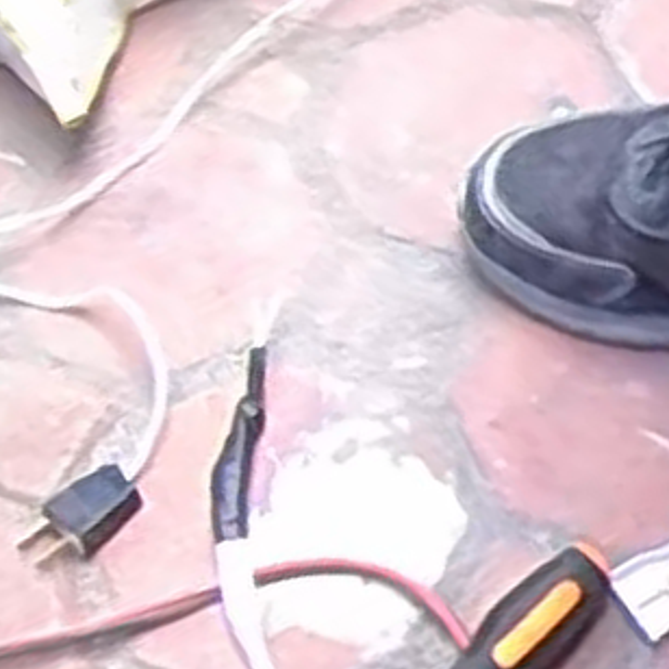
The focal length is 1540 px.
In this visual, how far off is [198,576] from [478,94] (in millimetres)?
279

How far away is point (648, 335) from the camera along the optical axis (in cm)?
65.8

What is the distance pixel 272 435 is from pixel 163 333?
77 mm

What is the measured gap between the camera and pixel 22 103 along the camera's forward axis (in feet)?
2.613

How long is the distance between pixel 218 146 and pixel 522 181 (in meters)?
0.174

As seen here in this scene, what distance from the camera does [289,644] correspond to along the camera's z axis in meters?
0.621

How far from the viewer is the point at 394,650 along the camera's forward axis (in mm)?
613

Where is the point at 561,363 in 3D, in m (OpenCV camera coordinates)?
(0.098, 0.013, 0.665)

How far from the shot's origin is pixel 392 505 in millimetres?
646

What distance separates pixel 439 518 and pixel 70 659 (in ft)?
0.505

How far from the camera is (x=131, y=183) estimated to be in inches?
29.95

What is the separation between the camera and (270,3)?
805mm

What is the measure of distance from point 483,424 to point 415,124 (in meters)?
0.175

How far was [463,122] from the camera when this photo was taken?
75.3 centimetres

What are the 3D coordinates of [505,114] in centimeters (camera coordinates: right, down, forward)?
(8.4, -10.9, 75.3)

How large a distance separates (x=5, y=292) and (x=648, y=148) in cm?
30.4

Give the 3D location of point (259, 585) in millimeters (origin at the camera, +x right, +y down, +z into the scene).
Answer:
(-29, 99, 631)

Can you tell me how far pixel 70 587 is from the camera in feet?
2.102
